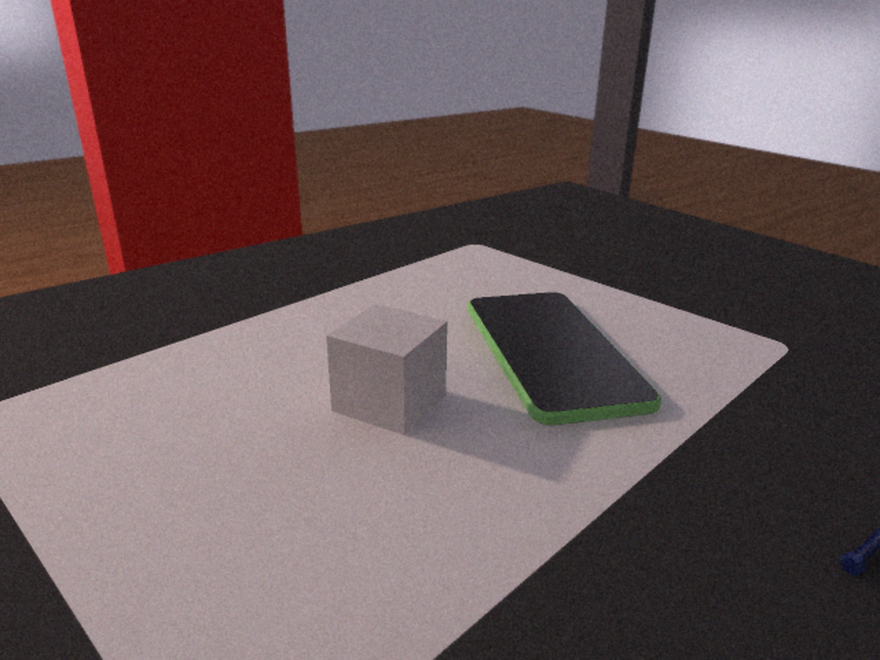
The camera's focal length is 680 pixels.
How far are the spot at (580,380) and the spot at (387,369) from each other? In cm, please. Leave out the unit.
11.7

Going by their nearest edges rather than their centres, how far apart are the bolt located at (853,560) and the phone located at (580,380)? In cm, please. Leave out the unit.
11.3

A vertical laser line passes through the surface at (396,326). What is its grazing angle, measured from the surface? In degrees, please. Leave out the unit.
90

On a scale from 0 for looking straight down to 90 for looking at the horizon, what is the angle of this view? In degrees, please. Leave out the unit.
64

